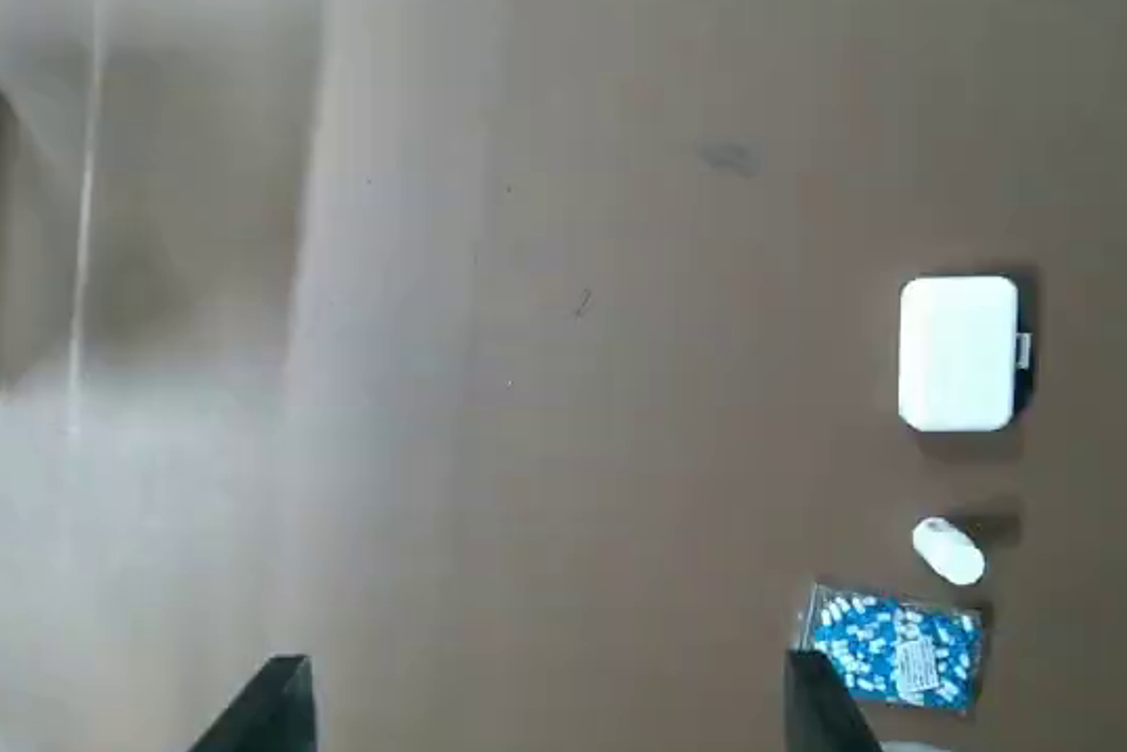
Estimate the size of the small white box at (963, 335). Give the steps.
Physical size ≈ 10.7 cm
Endpoints: (963, 277), (963, 430)
Size in the image = 430 − 277 = 153 px
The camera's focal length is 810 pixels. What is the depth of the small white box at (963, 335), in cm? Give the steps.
Distance = focal length × physical size / size in the image = 810 × 10.7 / 153 = 56.6 cm
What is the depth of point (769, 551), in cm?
62.0
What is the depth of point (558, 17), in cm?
56.9
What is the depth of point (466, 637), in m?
0.64
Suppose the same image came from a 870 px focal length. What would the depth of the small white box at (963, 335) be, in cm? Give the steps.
Distance = focal length × physical size / size in the image = 870 × 10.7 / 153 = 60.8 cm
